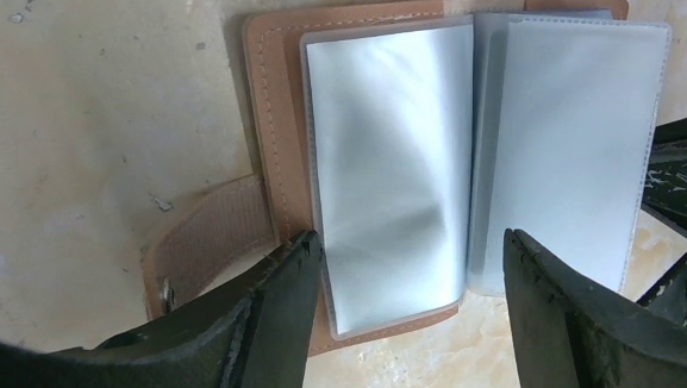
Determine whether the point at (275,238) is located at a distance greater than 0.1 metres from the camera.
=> yes
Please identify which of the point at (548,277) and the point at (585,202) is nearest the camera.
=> the point at (548,277)
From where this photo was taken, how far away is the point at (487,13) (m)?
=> around 0.156 metres
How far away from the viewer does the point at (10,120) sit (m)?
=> around 0.115 metres
